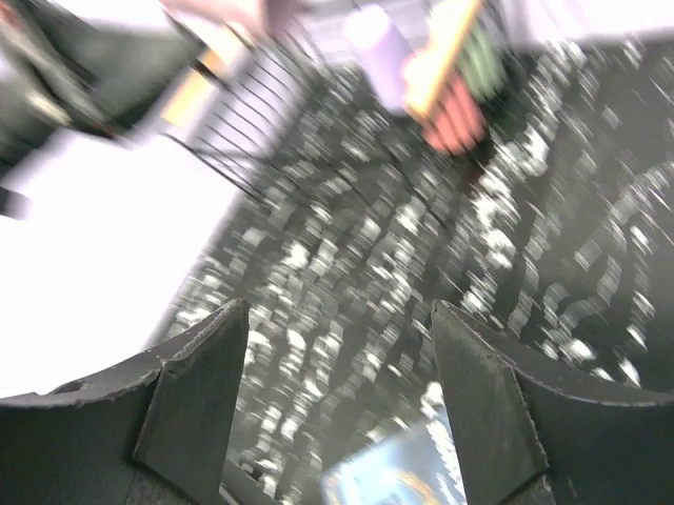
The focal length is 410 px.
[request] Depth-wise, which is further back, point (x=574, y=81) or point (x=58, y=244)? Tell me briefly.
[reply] Looks like point (x=58, y=244).
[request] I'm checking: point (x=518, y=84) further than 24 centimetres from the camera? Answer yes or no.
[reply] Yes
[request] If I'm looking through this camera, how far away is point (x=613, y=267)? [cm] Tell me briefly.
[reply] Estimated at 40.2 centimetres.
